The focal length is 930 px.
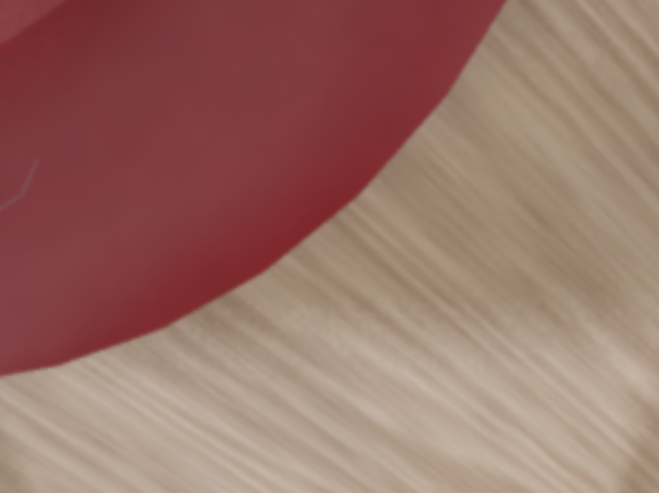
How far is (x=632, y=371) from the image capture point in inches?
6.23

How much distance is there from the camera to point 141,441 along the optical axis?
160 mm

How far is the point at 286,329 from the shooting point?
0.499 feet

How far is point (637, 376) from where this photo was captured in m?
0.159

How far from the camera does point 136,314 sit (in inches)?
5.25
